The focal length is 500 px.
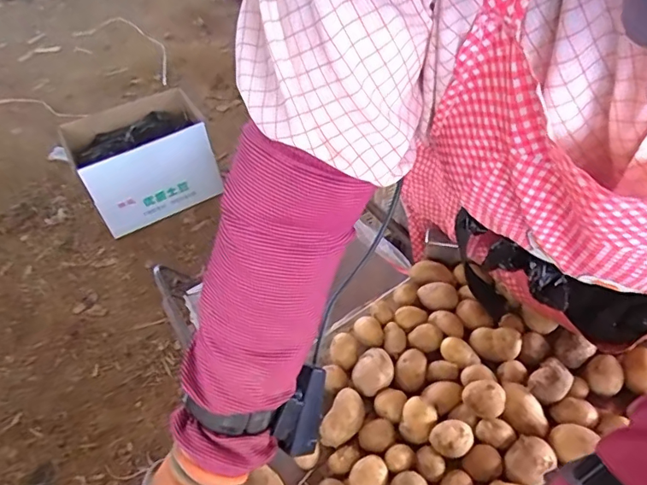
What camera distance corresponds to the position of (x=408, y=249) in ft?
2.17

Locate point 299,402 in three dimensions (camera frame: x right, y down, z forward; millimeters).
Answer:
(-19, 126, 391)

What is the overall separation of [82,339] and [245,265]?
1.14m

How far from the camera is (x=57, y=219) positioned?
57.78 inches

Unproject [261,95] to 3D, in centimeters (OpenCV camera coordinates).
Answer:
(-3.4, -8.1, 27.4)

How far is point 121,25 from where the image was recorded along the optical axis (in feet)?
5.93

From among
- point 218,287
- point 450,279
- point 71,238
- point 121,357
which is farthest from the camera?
point 71,238

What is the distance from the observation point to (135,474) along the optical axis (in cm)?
110.6

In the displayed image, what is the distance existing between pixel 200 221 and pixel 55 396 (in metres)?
0.60

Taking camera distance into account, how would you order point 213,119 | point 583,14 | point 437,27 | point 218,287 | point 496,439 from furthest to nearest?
1. point 213,119
2. point 496,439
3. point 218,287
4. point 437,27
5. point 583,14

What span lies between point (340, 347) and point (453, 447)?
0.477 feet

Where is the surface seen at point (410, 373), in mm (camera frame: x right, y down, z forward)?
(88, 133, 502)

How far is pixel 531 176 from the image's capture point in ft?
0.86

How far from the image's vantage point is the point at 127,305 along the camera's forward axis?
4.422ft

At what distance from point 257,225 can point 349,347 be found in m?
0.26

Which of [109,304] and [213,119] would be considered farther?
[213,119]

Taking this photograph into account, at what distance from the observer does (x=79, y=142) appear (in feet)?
4.39

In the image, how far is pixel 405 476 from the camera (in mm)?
432

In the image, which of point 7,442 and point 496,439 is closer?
point 496,439

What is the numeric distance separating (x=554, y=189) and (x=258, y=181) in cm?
16.5

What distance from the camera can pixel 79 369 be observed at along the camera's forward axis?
48.56 inches

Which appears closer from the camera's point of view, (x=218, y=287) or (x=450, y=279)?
(x=218, y=287)

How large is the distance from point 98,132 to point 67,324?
1.710ft
